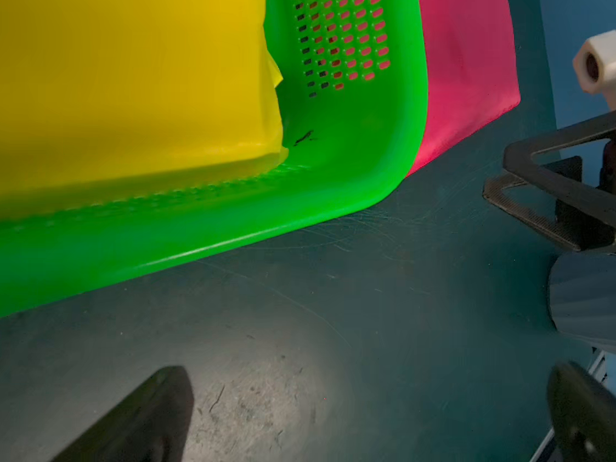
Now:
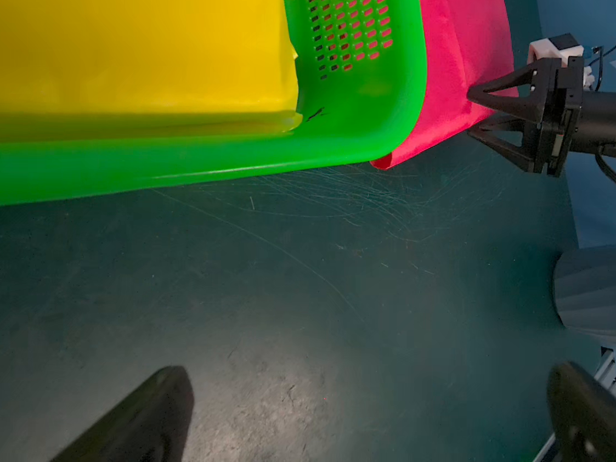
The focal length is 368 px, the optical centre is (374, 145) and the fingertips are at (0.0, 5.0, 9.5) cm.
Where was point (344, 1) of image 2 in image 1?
[336, 12]
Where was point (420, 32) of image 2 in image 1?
[421, 47]
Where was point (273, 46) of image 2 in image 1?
[252, 82]
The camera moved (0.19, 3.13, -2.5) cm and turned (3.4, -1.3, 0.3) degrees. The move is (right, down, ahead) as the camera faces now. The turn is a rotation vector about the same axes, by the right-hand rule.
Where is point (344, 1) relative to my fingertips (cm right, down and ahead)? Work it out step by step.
Same point in image 1: (336, 12)
Lens distortion: small, but non-square pixels can throw off triangulation
Depth ≈ 25.9 cm
Right of the camera ≈ -2.1 cm
Down from the camera ≈ -9.5 cm
From the fingertips = (right, down, depth) - fingertips = (-2.1, -9.5, 25.9) - (0.0, 5.0, 9.5) = (-2.1, -14.5, 16.4) cm
Is that point where the fingertips would close? no
